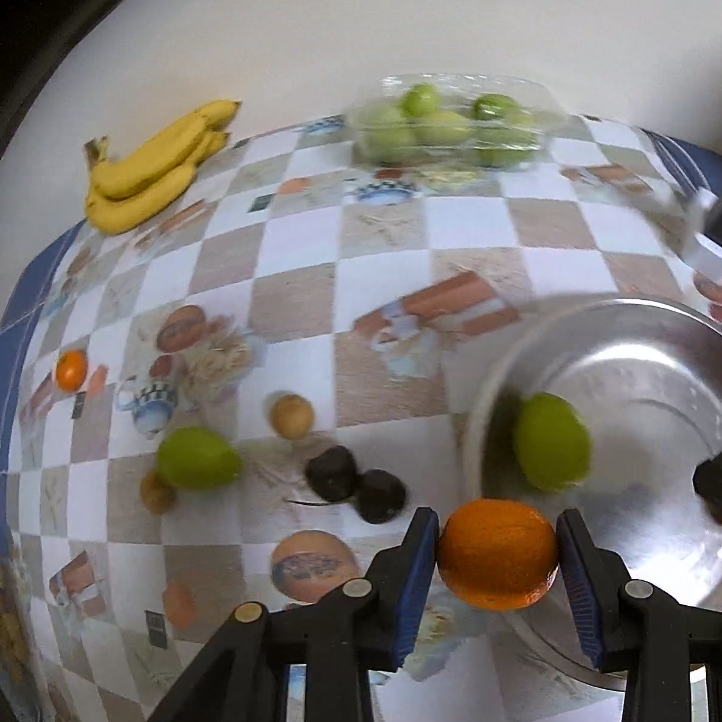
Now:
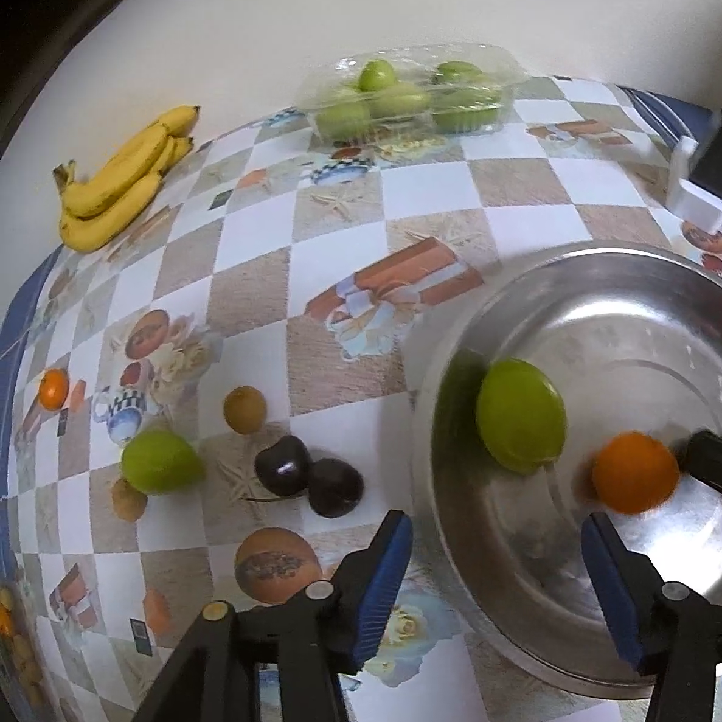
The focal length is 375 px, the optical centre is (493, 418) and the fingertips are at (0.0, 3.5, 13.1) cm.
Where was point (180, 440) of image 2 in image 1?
[218, 439]
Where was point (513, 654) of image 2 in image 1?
[542, 651]
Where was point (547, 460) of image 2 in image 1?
[574, 483]
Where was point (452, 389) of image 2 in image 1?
[496, 416]
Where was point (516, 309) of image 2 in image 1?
[551, 349]
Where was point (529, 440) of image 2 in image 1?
[560, 465]
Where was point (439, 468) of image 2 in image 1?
[485, 486]
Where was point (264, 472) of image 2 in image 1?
[314, 480]
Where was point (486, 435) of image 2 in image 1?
[524, 459]
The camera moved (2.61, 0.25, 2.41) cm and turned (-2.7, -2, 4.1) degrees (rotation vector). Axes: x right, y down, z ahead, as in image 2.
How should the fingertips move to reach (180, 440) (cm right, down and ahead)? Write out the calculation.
Match in image 1: (218, 439)
Lens distortion: too large to triangulate
Depth by eye: about 15.0 cm
Right of the camera: about -16.9 cm
Down from the camera: about 1.2 cm
Offset = (right, down, depth) - fingertips = (-16.9, 1.2, 15.0) - (0.0, 3.5, 13.1) = (-16.9, -2.3, 1.9) cm
Between the fingers? no
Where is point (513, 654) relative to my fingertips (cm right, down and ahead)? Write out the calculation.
Match in image 1: (542, 651)
Lens distortion: too large to triangulate
Depth by eye: about 12.8 cm
Right of the camera: about 0.8 cm
Down from the camera: about 9.4 cm
Offset = (right, down, depth) - fingertips = (0.8, 9.4, 12.8) - (0.0, 3.5, 13.1) = (0.8, 5.9, -0.3) cm
Between the fingers? no
